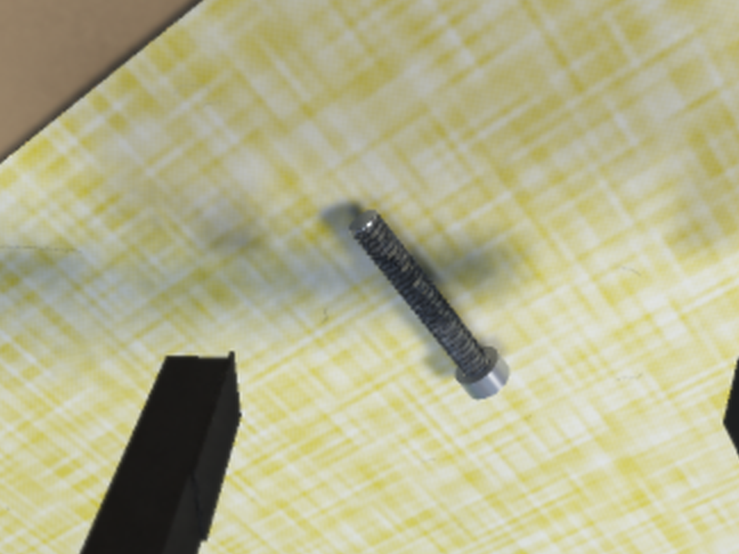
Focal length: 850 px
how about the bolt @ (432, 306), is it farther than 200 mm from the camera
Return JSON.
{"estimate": false}

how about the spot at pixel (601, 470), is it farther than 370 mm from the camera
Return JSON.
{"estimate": false}

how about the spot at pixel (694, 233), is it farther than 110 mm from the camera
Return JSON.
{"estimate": true}

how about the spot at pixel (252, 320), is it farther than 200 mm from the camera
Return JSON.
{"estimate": false}

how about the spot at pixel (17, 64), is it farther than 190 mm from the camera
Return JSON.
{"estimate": false}

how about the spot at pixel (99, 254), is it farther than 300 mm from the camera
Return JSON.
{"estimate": false}

